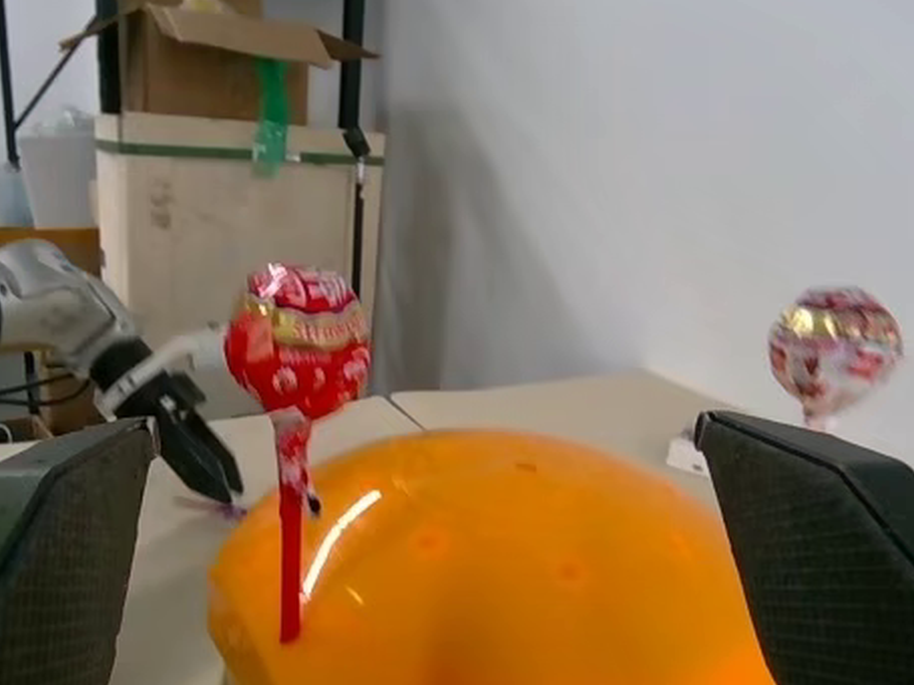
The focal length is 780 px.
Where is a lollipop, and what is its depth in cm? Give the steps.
Pixel: (298, 354)
Edges: (297, 268), (297, 637)
Size in the image = 637 - 268 = 369 px
Real size ≈ 7.5 cm
Depth = focal length * real size / size in the image = 780 * 7.5 / 369 = 15.9 cm
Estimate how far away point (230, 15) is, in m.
0.944
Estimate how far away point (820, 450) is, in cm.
7.8
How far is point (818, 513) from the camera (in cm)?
7.6
